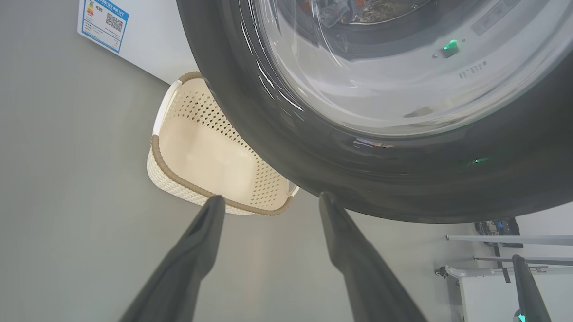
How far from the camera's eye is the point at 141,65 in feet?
1.42

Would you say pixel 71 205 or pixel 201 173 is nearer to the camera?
pixel 71 205

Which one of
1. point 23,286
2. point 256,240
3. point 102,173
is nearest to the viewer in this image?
point 23,286

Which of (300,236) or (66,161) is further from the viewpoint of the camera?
(300,236)

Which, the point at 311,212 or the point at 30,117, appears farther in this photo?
the point at 311,212

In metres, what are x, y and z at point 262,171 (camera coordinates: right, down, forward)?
(-0.058, 0.026, 0.577)

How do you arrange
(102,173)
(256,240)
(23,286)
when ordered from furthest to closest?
(256,240) > (102,173) > (23,286)

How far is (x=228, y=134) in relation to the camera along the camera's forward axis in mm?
557

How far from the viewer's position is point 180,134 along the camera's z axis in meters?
0.50

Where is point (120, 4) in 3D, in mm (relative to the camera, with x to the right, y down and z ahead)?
(-244, -231, 328)

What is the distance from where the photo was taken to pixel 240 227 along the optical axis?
514 millimetres

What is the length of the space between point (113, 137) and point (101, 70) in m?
0.13

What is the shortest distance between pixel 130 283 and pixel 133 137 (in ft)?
0.80

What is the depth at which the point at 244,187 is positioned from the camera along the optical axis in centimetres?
56.0

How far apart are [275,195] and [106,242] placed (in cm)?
29.9

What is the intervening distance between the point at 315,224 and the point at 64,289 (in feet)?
1.75

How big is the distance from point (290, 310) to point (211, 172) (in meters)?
0.36

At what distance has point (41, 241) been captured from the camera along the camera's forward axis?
29.7 cm

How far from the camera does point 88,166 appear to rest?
0.36 m

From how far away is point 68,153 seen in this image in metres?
0.35

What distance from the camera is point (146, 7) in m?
0.33

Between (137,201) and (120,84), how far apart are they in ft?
0.73

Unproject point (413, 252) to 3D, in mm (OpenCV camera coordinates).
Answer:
(519, 375, 989)
